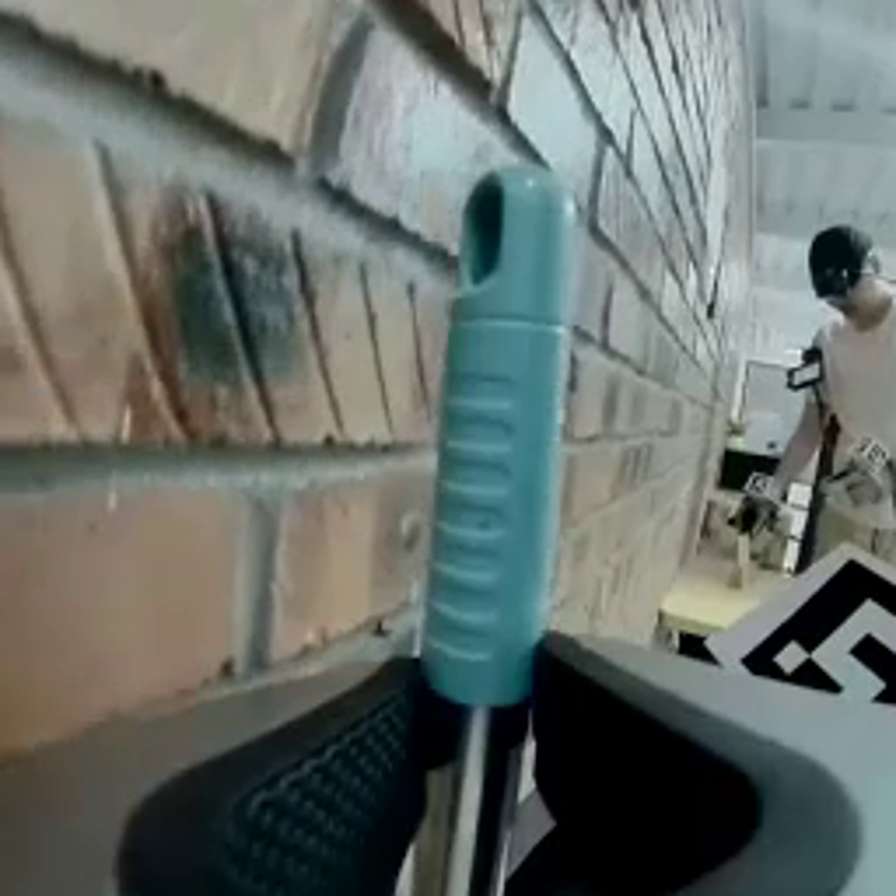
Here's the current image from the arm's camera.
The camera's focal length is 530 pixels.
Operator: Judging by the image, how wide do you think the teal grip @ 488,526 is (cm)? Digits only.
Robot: 2.1
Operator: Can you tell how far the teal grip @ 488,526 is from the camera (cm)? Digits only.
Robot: 9.2
